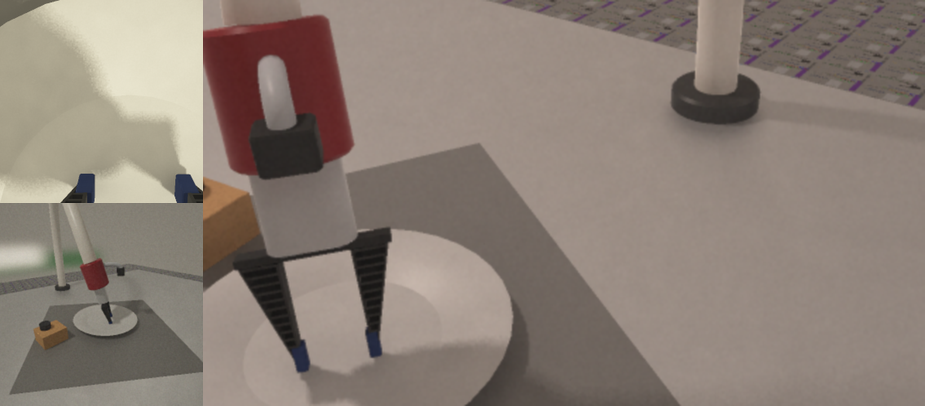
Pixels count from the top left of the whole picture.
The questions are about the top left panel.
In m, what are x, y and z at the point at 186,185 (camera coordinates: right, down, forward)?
(0.038, 0.037, 0.142)

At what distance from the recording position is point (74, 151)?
0.162 meters

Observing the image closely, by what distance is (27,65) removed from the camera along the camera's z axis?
0.157 metres

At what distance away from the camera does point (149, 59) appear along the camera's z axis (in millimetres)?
155

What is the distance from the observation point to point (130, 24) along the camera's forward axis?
0.503 ft

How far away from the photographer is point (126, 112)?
0.161m

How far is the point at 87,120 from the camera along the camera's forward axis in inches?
6.38

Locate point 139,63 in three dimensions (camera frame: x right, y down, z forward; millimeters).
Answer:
(18, -18, 156)

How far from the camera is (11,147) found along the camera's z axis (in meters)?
0.162

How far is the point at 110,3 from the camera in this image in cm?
15.2

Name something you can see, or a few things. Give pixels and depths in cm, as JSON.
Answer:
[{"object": "plate", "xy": [135, 131], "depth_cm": 16.0}]
